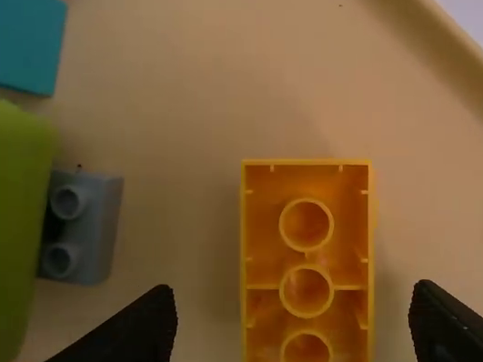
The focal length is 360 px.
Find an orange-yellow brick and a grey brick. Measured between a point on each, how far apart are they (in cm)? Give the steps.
Orange-yellow brick: at (306, 224), depth: about 9.0 cm
Grey brick: at (91, 224), depth: about 10.4 cm
Gap across the image: about 6.3 cm
Depth gap = 10.4 - 9.0 = 1.4 cm
Straight-line distance = sqrt(gap across the image^2 + depth gap^2) = sqrt(6.3^2 + 1.4^2) = 6.5 cm
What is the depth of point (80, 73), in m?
0.111
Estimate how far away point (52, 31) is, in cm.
10.3
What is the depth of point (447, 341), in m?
0.073
